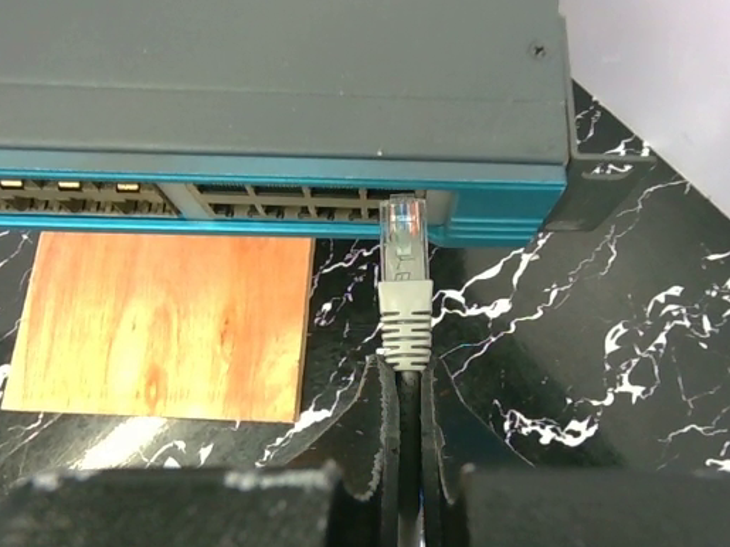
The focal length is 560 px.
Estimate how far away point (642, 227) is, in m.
0.433
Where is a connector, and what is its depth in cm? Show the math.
Pixel: (404, 288)
Endpoints: (405, 196), (405, 370)
Span in the image = 370 - 196 = 174 px
True span ~ 4.1 cm
Depth = focal length * true span / span in the image = 560 * 4.1 / 174 = 13.2 cm
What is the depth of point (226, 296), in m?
0.421
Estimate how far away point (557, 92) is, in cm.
12.7
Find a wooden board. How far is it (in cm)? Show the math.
Pixel: (165, 326)
Endpoints: (22, 319), (305, 331)
Span in the image = sqrt((305 - 22)**2 + (331 - 319)**2) = 283 px
True span ~ 22.4 cm
Depth = focal length * true span / span in the image = 560 * 22.4 / 283 = 44.3 cm
